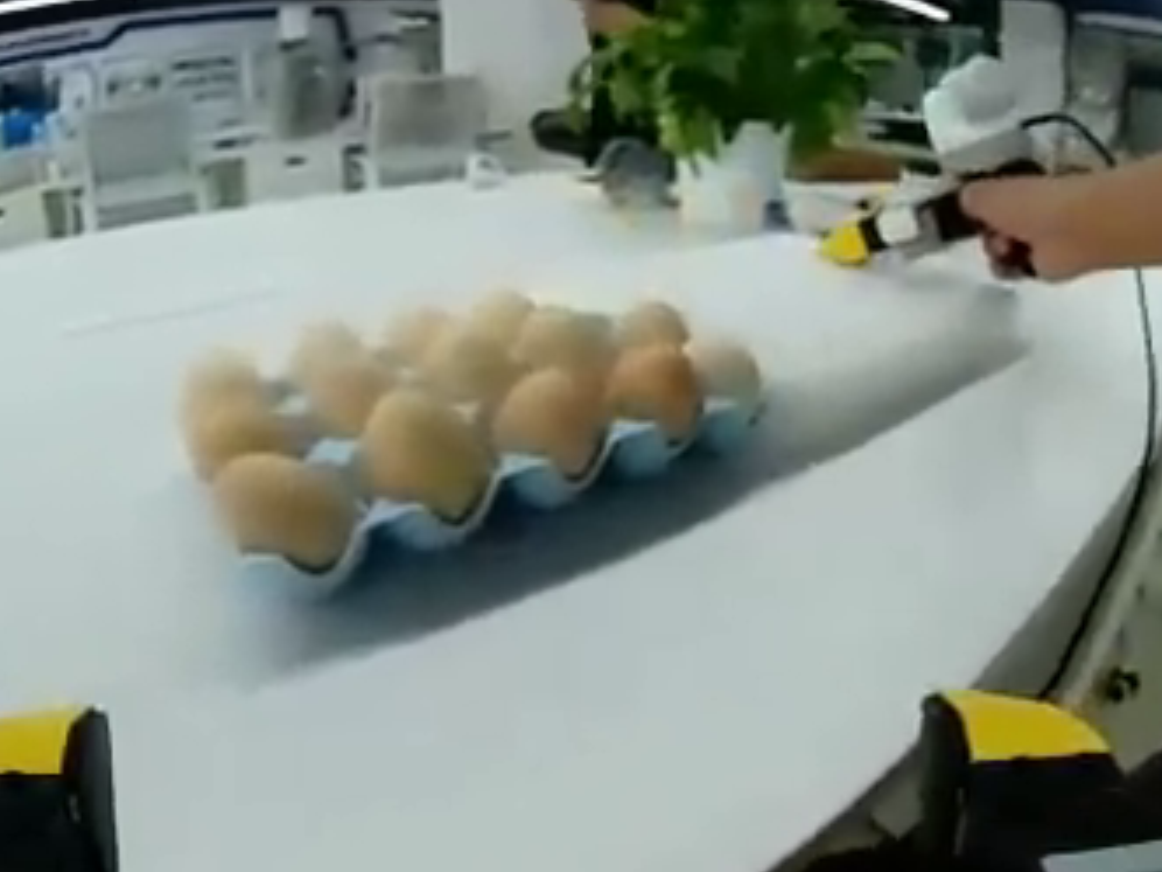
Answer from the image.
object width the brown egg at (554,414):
36mm.
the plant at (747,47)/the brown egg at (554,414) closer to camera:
The brown egg.
